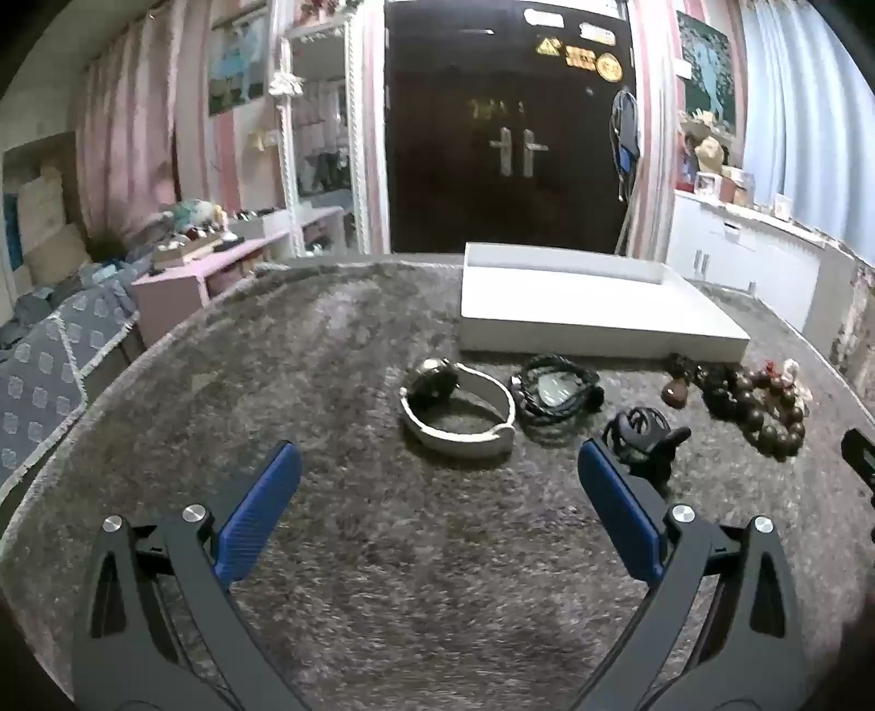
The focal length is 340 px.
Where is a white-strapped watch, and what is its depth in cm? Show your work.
Pixel: (430, 383)
Edges: (399, 392), (513, 426)
Apparent size = sqrt((513 - 399)^2 + (426 - 392)^2) = 119 px
Actual size ≈ 7.3 cm
Distance = focal length * actual size / apparent size = 340 * 7.3 / 119 = 20.9 cm
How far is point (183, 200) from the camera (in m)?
1.493
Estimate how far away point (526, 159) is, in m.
1.585
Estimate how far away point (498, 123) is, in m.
1.498
